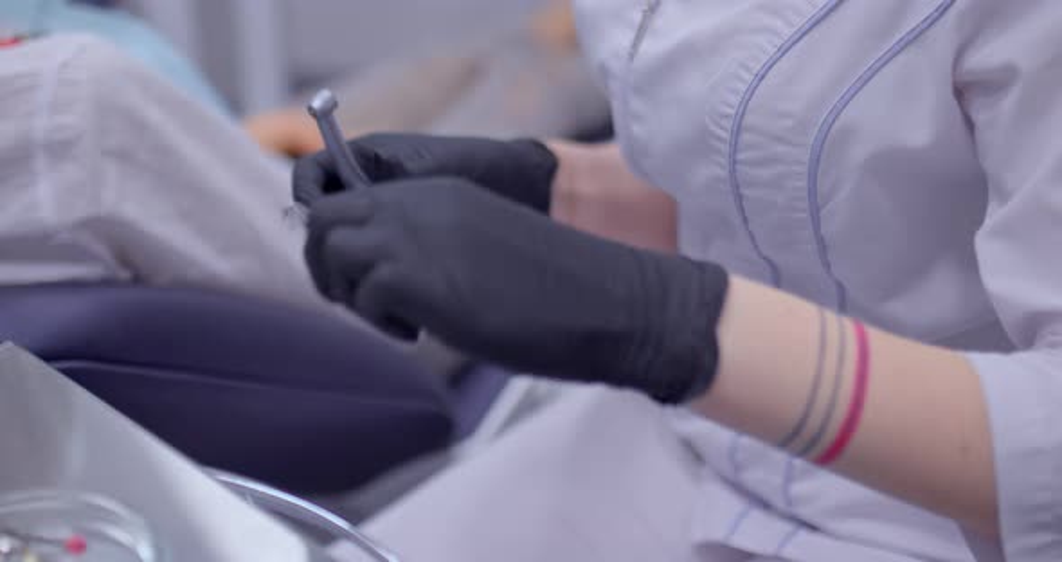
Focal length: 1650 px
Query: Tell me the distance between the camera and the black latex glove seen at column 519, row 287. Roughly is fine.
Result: About 715 mm
